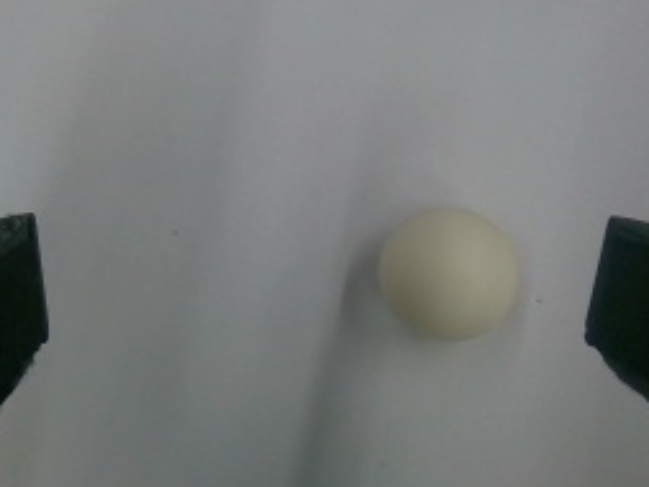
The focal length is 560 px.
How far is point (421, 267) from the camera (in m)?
0.162
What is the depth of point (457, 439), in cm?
18.4
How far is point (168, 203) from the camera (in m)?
0.217
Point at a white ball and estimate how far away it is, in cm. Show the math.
Position in the image: (450, 267)
Opposite edges: (402, 225), (498, 321)
Apparent size = √((498 − 402)² + (321 − 225)²) = 136 px
Real size ≈ 3.9 cm
Distance = focal length × real size ÷ apparent size = 560 × 3.9 ÷ 136 = 16.1 cm
